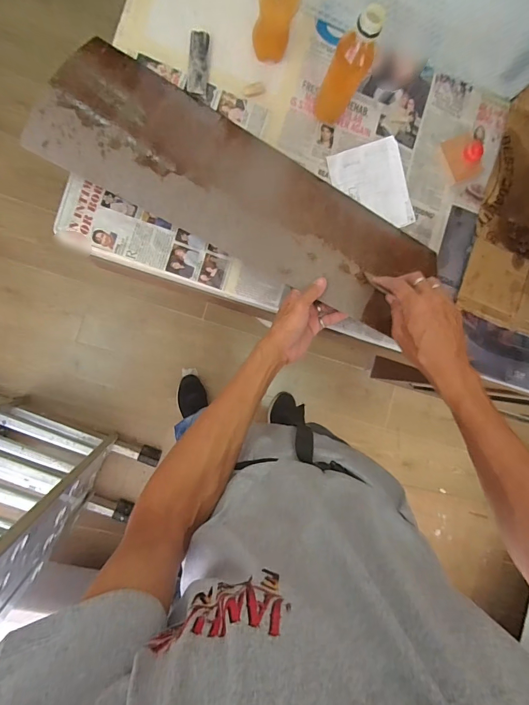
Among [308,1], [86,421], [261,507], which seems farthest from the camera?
[86,421]

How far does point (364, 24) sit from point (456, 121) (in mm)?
305

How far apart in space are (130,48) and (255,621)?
0.73 metres

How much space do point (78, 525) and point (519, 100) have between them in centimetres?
150.3

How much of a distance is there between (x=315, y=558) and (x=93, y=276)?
1314 mm

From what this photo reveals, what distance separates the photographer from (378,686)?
0.18 m

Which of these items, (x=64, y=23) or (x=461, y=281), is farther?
(x=64, y=23)

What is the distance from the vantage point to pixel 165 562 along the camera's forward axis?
0.995 ft

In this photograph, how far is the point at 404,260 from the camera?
0.59 m

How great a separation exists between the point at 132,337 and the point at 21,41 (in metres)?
1.17

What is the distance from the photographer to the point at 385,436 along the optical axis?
152.0 cm

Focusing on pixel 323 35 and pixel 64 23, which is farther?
pixel 64 23

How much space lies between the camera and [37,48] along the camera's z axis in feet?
4.58

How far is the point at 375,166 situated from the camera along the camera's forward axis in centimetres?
61.5

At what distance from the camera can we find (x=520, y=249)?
0.65m

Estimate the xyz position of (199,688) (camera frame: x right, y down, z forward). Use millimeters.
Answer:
(-31, 158, 177)

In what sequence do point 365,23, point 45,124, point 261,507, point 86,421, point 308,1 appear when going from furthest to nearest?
point 86,421 > point 308,1 > point 45,124 > point 365,23 > point 261,507

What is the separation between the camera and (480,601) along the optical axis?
5.003ft

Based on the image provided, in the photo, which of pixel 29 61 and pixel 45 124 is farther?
pixel 29 61

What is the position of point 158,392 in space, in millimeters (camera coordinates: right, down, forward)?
(-383, 144, 1350)

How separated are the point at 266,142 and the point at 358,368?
1048 millimetres

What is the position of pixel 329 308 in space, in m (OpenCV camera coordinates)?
(0.094, -0.064, 0.542)

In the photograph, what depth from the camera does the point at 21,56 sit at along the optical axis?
4.491 ft
